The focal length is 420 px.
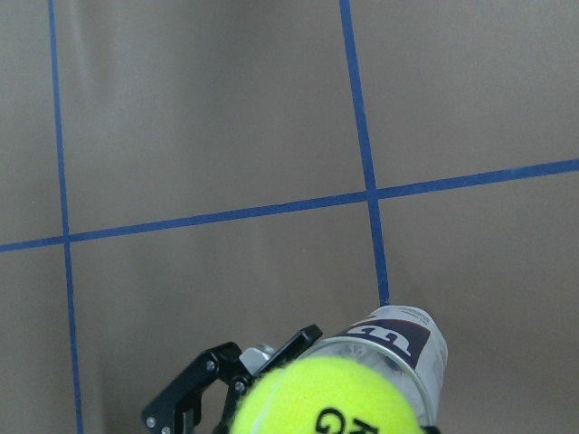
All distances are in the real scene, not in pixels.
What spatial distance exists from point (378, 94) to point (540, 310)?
0.790ft

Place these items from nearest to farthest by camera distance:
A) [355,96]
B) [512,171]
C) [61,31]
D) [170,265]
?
1. [512,171]
2. [355,96]
3. [170,265]
4. [61,31]

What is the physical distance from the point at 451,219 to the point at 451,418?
0.179 m

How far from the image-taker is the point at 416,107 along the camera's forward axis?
392 mm

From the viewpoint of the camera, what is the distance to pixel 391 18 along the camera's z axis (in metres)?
0.403

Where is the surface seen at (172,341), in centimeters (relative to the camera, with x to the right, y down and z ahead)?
(-13.5, 14.5, 48.1)

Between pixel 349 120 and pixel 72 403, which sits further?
pixel 72 403

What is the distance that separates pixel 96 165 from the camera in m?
0.528

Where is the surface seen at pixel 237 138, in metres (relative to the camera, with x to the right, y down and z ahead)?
(-0.057, -0.084, 0.458)

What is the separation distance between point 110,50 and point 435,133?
1.339ft

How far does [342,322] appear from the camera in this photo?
1.351ft

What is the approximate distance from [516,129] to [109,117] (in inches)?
17.87

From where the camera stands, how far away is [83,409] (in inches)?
20.73

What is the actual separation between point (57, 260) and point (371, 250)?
0.411 m

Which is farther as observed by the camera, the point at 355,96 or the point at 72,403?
the point at 72,403

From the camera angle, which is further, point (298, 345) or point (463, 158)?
point (463, 158)

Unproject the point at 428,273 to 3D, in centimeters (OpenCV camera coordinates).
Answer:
(12.8, 5.4, 38.5)

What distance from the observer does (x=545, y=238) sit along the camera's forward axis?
35.2 cm

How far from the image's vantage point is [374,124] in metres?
0.406

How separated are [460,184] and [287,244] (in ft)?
0.579

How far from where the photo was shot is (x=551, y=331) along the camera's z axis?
34.9 centimetres

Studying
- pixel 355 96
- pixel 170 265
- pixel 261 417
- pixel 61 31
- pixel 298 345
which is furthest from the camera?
pixel 61 31

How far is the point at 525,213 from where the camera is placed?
0.358m
